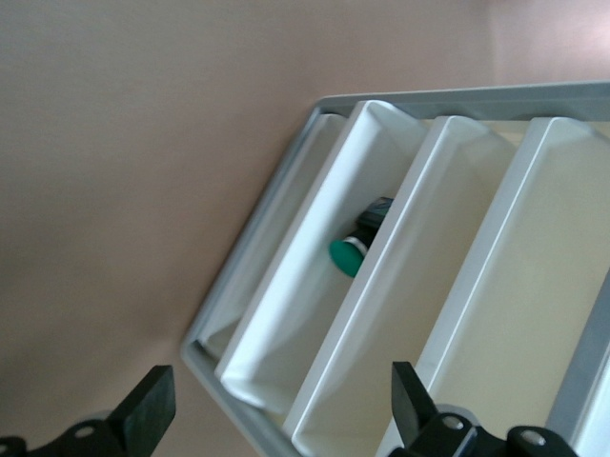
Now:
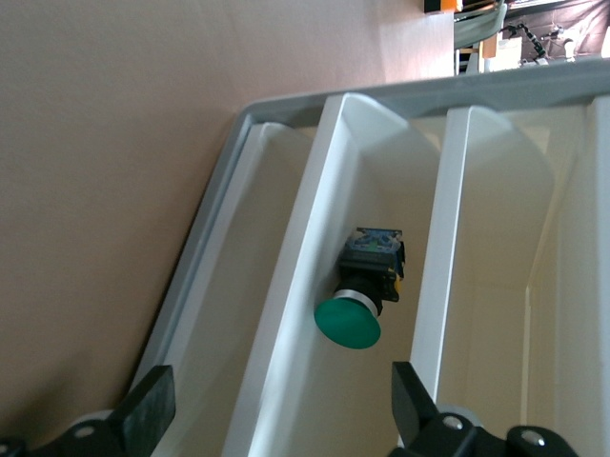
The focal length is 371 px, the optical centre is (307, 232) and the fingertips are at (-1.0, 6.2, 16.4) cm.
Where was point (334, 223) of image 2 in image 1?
[356, 192]
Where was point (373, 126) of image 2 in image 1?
[395, 123]
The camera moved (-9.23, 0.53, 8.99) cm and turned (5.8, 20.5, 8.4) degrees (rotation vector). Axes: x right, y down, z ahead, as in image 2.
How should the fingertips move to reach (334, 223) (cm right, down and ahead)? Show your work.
Match in image 1: (356, 192)
Lens distortion: small
With the camera's turn undone = (356, 192) rotated by (-5.8, -20.5, -8.4) degrees = (218, 233)
Parallax in x = 218 − 334 = -116 px
Pixels from centre = 218 − 307 = -89 px
Depth = (focal length × move right − pixels from centre × move ahead) / parallax = (371 × (-9.23) − (-89) × 8.99) / (-116) = (-3424.33 − (-800.11)) / (-116) = -2624.22 / (-116) = 22.6 cm
Right of the camera = (x − centre x) × depth / focal length = (334 − 307) × 22.6 / 371 = 1.6 cm
Down from the camera = (y − centre y) × depth / focal length = (223 − 232) × 22.6 / 371 = -0.5 cm
Offset = (right, down, depth) − fingertips = (1.6, -0.5, 22.6) − (-1.0, 6.2, 16.4) = (2.6, -6.7, 6.2) cm
Between the fingers? no
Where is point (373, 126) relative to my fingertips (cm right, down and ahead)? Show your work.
Match in image 1: (395, 123)
Lens distortion: small
With the camera's turn undone = (395, 123) rotated by (-5.8, -20.5, -8.4) degrees = (247, 162)
Parallax in x = 247 − 373 = -126 px
Pixels from centre = 247 − 307 = -60 px
Depth = (focal length × move right − pixels from centre × move ahead) / parallax = (371 × (-9.23) − (-60) × 8.99) / (-126) = (-3424.33 − (-539.4)) / (-126) = -2884.93 / (-126) = 22.9 cm
Right of the camera = (x − centre x) × depth / focal length = (373 − 307) × 22.9 / 371 = 4.1 cm
Down from the camera = (y − centre y) × depth / focal length = (126 − 232) × 22.9 / 371 = -6.5 cm
Offset = (right, down, depth) − fingertips = (4.1, -6.5, 22.9) − (-1.0, 6.2, 16.4) = (5.1, -12.7, 6.5) cm
Between the fingers? no
